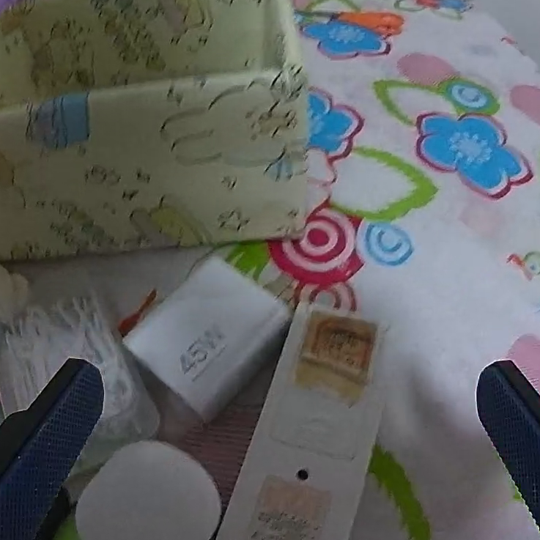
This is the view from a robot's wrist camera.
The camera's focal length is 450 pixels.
Is the white charger block @ (212, 333) narrow enough for the jaws at an opening of 8 centimeters? -> Yes.
To get the white charger block @ (212, 333) to the patterned pale-green storage box @ (131, 111), which way does it have to go in the frame: down or up? -> Up.
To be horizontally centred in the wrist-camera photo, does the patterned pale-green storage box @ (131, 111) need to move right or left? -> Right.
